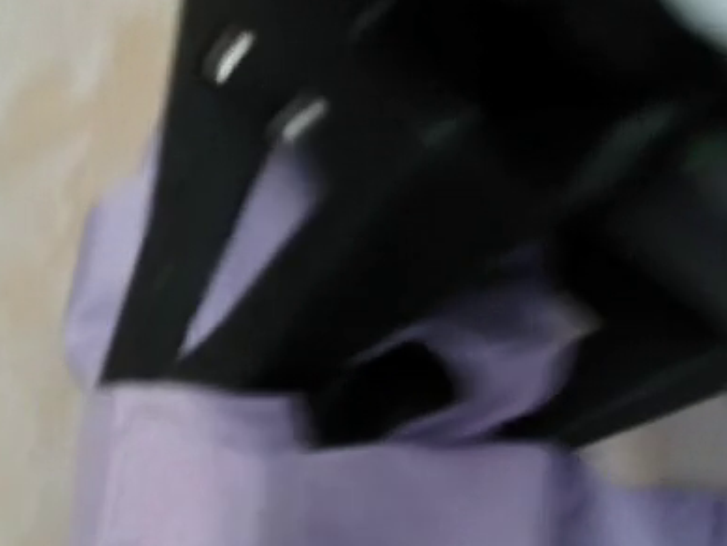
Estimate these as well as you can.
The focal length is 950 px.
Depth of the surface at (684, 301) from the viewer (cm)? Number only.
12.9

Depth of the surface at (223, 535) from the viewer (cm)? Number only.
11.2

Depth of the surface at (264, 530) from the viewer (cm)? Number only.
11.1

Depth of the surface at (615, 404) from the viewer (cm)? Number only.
14.1

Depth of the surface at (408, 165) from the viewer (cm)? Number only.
9.3

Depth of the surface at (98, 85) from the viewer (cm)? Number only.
18.8

